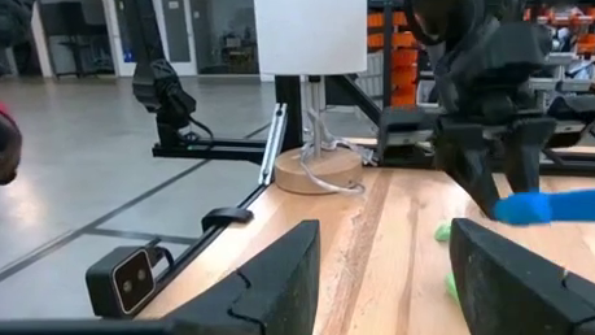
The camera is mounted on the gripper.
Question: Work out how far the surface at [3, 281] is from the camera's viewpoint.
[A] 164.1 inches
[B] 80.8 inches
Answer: [B]

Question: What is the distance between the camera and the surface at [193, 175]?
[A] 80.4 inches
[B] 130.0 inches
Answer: [B]

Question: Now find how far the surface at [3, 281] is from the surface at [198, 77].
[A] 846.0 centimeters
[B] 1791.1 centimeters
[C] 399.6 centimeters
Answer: [C]

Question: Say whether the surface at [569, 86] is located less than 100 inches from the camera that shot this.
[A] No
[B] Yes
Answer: [B]

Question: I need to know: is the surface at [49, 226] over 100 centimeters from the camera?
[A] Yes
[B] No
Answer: [A]

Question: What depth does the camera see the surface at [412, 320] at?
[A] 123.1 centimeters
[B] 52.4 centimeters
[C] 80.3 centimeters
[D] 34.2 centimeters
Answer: [D]

